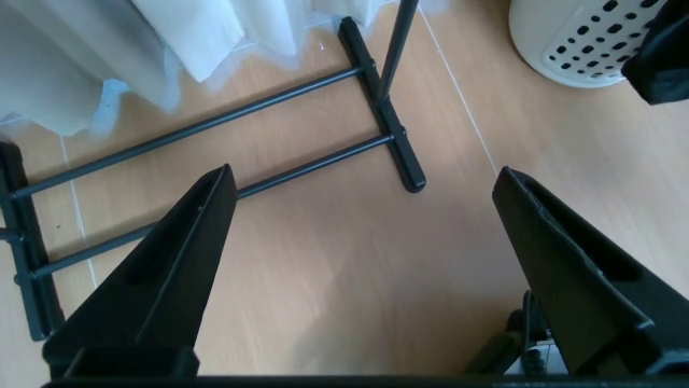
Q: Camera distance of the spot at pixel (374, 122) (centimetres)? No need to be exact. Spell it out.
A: seventy-five centimetres
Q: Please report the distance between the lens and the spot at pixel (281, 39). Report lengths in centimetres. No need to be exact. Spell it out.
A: seventy centimetres
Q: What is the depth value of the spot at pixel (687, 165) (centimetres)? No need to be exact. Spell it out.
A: seventy-four centimetres
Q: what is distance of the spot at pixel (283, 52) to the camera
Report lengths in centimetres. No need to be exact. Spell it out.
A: seventy-four centimetres
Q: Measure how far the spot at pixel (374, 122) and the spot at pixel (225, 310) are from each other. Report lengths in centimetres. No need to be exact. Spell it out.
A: forty-nine centimetres
